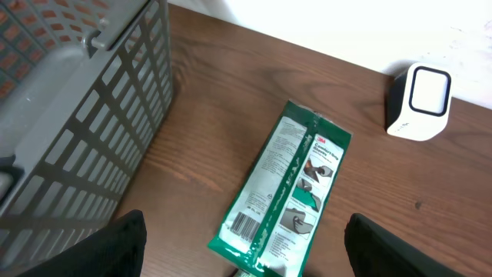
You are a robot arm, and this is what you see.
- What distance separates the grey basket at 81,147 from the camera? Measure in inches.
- 8.3in
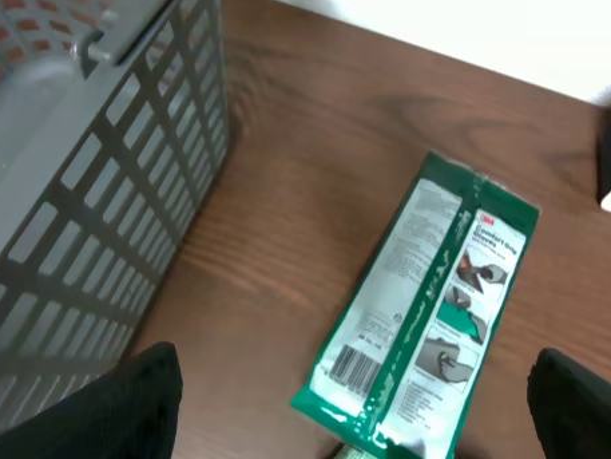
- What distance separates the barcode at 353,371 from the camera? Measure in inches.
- 14.3in
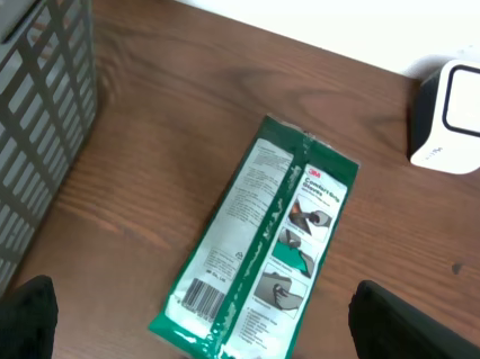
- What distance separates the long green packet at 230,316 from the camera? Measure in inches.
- 14.2in
